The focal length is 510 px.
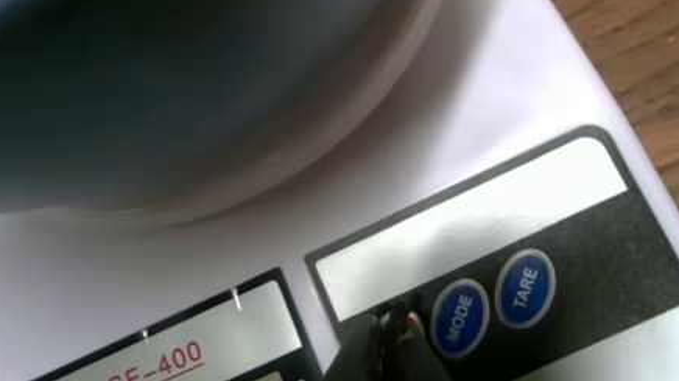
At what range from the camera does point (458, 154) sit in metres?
0.106

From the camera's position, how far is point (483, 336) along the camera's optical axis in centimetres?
9.9

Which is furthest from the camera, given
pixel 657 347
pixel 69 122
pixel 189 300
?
pixel 189 300

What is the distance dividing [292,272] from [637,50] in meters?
0.102

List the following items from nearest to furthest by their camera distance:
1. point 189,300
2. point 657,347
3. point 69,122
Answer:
point 69,122 < point 657,347 < point 189,300

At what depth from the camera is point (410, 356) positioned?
0.076 metres

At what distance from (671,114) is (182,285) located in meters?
0.122

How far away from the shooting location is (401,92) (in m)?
0.110

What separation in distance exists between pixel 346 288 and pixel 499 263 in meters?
0.032

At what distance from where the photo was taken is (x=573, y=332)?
0.095 metres

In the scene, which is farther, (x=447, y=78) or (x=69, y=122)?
(x=447, y=78)

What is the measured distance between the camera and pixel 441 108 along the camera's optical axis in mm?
108

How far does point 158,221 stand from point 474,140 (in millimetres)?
71

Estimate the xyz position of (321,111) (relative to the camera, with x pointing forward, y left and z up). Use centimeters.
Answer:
(10.4, 0.3, 1.6)

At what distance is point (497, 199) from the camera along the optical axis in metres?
0.102

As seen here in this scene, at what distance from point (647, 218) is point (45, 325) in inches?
5.24

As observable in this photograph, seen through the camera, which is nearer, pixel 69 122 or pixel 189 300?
pixel 69 122

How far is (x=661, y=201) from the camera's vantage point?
0.094 metres

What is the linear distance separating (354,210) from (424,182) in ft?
0.053

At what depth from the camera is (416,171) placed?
10.7cm

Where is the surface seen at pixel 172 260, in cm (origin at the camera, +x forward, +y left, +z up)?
(11.8, 3.7, -1.5)

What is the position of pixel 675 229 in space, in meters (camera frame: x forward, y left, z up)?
(0.093, -0.066, -0.008)

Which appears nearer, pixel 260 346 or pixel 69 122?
pixel 69 122
